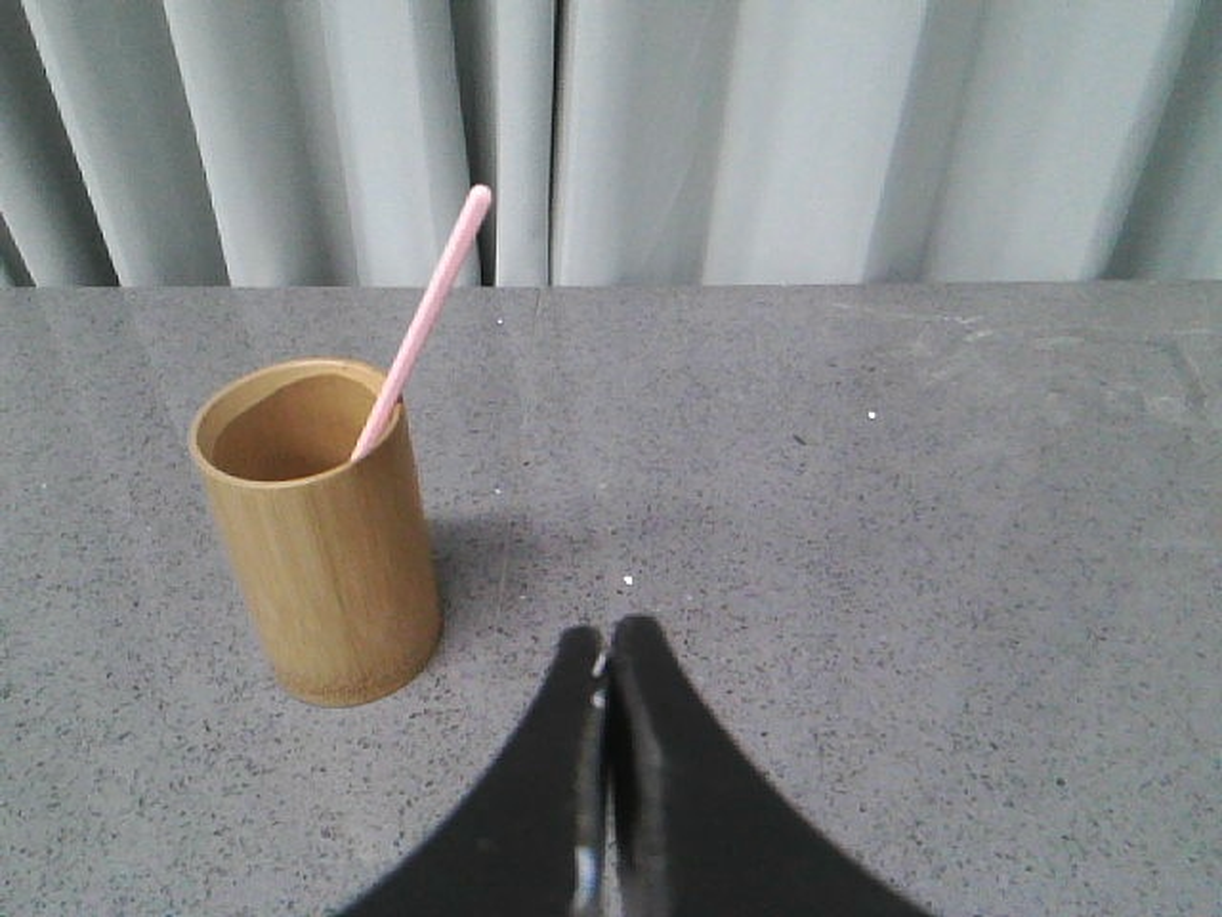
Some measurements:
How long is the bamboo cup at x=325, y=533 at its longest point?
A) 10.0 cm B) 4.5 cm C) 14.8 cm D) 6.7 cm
C) 14.8 cm
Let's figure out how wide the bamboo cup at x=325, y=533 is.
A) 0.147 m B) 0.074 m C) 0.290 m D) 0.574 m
B) 0.074 m
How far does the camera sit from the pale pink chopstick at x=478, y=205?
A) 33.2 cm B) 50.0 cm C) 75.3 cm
A) 33.2 cm
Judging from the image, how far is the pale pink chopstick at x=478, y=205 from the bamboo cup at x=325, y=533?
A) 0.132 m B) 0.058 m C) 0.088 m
A) 0.132 m
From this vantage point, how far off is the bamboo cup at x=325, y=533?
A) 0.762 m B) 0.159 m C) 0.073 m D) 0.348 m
D) 0.348 m
